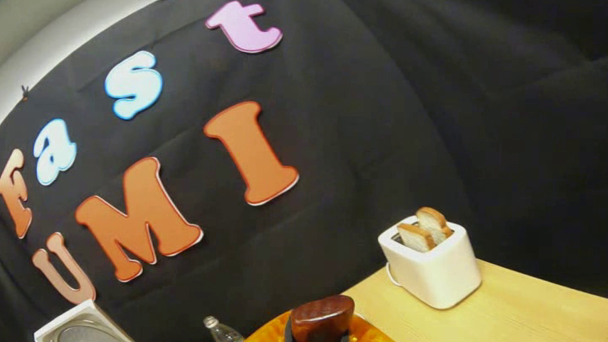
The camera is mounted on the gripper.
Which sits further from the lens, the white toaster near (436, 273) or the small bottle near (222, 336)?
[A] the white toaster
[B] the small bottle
[B]

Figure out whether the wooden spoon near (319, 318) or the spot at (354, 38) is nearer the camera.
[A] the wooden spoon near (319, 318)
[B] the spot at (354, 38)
[A]

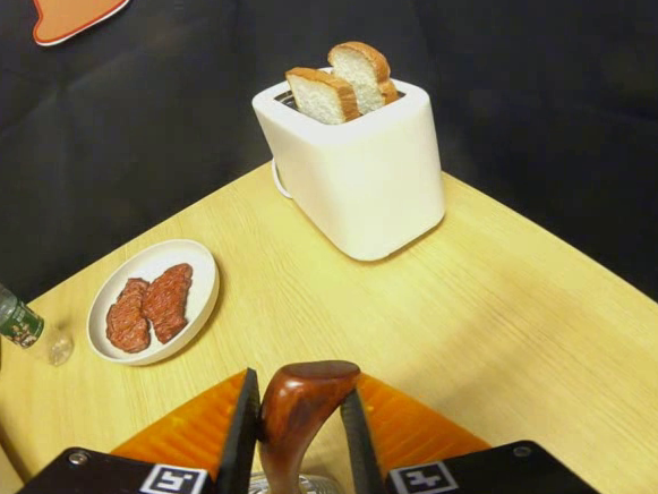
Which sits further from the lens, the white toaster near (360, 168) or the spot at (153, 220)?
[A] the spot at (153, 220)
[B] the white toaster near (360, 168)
[A]

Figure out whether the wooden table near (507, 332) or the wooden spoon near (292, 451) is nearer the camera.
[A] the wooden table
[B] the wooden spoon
[B]

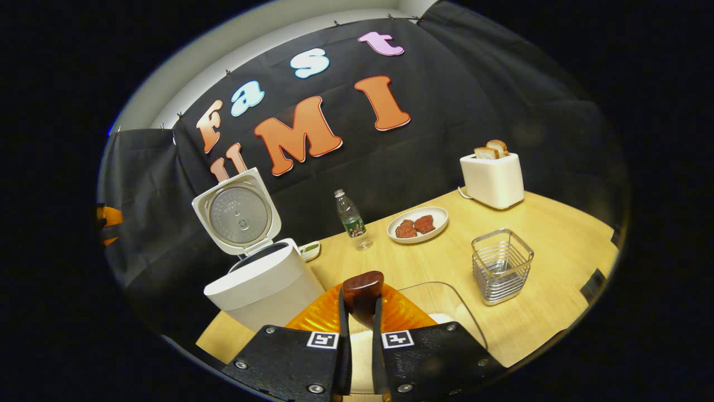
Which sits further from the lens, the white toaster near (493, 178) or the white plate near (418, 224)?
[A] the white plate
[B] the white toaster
[A]

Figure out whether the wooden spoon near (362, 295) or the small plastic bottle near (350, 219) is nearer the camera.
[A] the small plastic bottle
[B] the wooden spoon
[B]

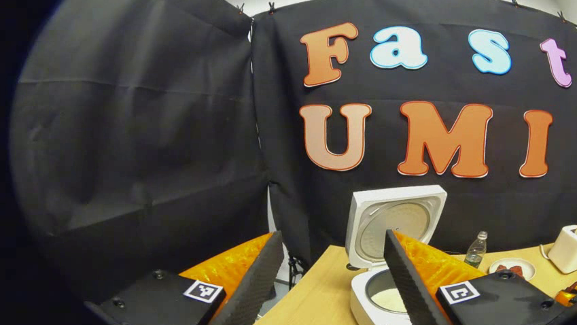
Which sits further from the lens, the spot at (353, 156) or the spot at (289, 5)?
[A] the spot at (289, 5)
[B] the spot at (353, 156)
[A]

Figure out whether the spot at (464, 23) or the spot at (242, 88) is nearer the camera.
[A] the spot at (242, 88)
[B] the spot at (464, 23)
[B]

